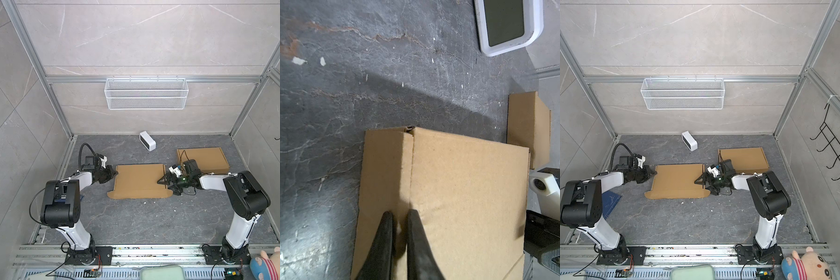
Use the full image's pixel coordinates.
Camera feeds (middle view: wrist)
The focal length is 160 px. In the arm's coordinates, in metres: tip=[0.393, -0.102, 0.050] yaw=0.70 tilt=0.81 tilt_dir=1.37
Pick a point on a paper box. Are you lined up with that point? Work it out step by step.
Paper box: at (467, 193)
Going straight down, the gripper lands at: (372, 205)
Gap right in the image ≈ 0.071 m
Gap up in the image ≈ 0.002 m
Image right, in the arm's axes = (cos(yaw), sin(yaw)) = (cos(0.70), sin(0.70)) = (0.765, 0.644)
Image up, in the arm's axes = (-sin(yaw), cos(yaw)) = (-0.644, 0.765)
Move = gap right · image right + gap up · image up = 0.071 · (0.765, 0.644) + 0.002 · (-0.644, 0.765) = (0.053, 0.047) m
New position = tip + move = (0.393, -0.102) + (0.053, 0.047) = (0.446, -0.055) m
Distance to move = √(0.053² + 0.047²) = 0.071 m
Lined up (within 0.02 m)? 0.071 ≥ 0.02, so no
